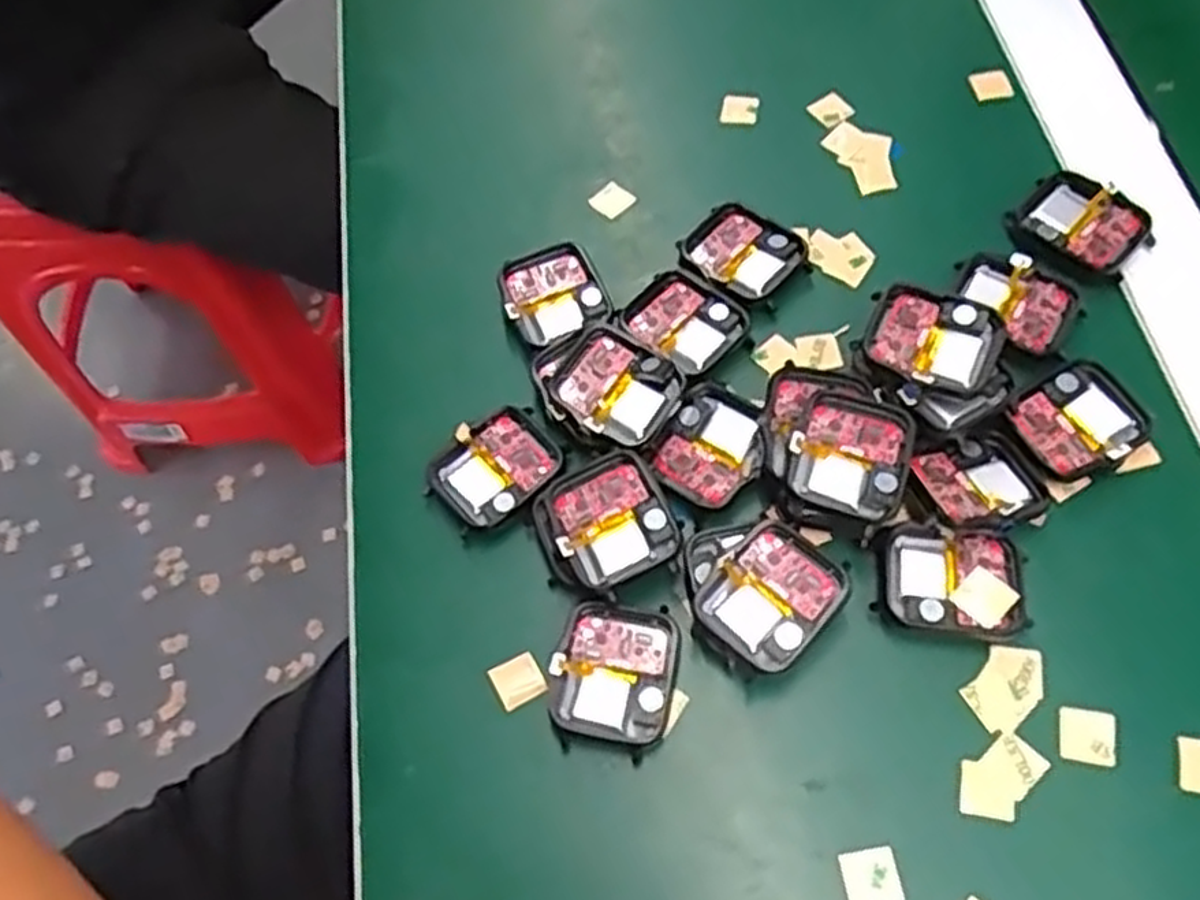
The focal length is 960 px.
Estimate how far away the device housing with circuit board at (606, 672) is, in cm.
30.6
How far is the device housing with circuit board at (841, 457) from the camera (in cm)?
31.4
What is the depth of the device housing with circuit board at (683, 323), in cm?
36.1
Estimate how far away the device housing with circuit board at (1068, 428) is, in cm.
33.0
